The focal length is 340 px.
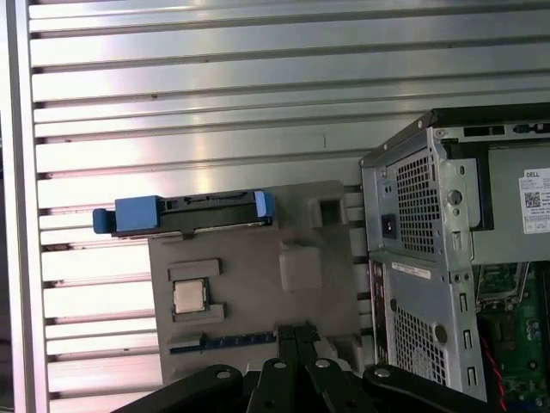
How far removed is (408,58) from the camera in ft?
1.282

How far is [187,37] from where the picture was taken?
1.268ft

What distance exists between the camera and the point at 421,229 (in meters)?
0.271

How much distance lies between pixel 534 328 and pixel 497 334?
43 mm

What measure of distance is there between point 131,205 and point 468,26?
42.2cm

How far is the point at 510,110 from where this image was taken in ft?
0.701

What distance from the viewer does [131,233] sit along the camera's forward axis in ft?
0.726

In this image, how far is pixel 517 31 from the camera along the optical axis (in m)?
0.396

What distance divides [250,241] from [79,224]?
0.628 ft

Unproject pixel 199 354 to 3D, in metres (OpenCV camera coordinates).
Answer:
(-0.078, 0.153, 0.361)

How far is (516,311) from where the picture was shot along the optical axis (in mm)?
363

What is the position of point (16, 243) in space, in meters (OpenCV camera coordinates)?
(-0.282, 0.037, 0.371)

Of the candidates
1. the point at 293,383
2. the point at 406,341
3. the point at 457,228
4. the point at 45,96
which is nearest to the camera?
the point at 293,383

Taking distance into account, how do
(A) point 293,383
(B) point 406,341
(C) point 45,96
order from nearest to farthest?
(A) point 293,383 < (B) point 406,341 < (C) point 45,96

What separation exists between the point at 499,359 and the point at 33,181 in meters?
0.543

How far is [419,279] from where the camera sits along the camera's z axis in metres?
0.247

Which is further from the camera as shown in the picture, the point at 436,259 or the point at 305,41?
the point at 305,41

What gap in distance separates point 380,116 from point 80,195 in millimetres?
349

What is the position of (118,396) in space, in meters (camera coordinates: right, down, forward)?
(-0.169, 0.203, 0.368)

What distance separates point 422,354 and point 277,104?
0.284m

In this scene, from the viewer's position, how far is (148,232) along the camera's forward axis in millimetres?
223

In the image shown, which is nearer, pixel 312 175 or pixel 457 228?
pixel 457 228
